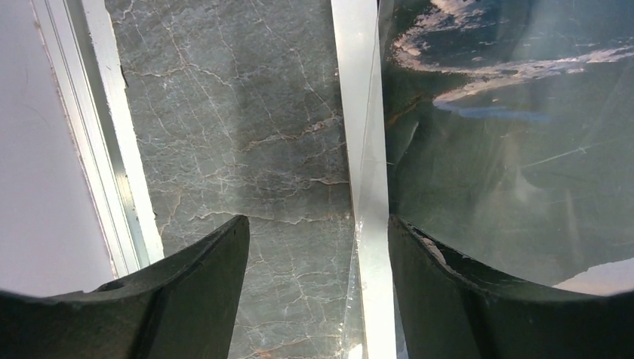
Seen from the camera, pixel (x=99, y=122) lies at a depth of seven inches.
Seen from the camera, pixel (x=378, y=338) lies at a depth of seven inches.
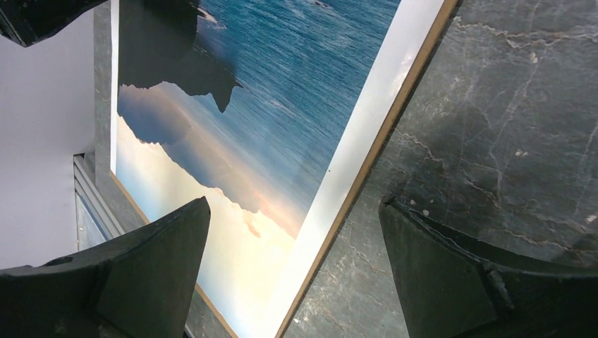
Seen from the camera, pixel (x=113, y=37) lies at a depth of twelve inches.
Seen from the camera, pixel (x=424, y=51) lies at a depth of five inches.
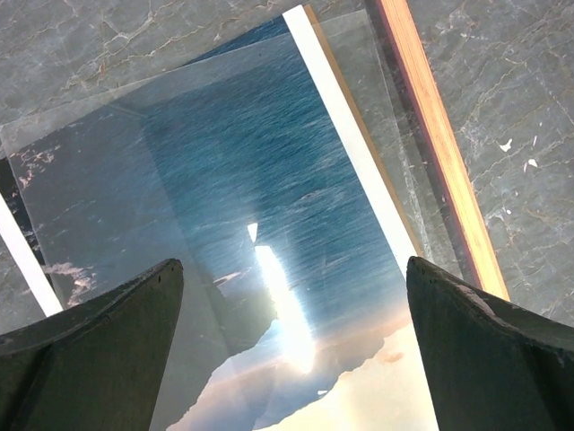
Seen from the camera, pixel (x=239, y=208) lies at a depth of twelve inches.
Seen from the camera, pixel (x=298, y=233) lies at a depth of twelve inches.
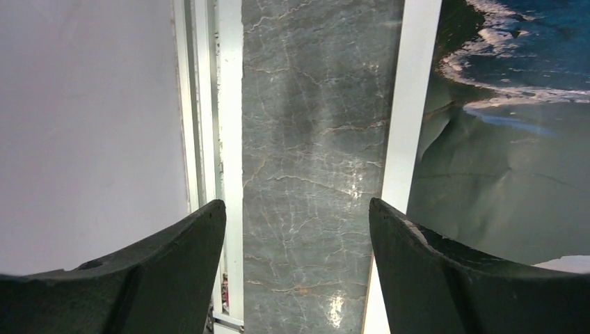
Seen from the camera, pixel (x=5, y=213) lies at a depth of six inches.
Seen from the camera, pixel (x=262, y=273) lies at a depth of ten inches.
